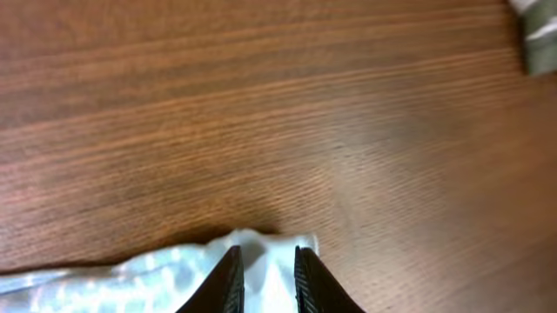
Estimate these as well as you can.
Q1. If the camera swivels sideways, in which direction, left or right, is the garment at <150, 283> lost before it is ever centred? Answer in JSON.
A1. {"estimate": "right"}

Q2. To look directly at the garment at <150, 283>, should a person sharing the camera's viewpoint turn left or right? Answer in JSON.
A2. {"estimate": "left"}

